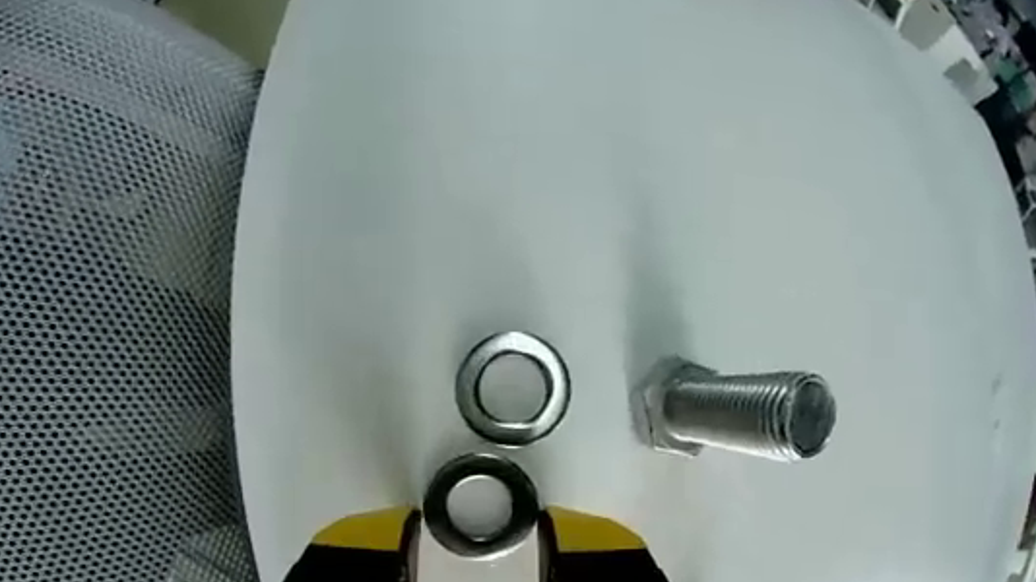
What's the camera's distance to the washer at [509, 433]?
124mm
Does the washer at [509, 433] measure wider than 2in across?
no
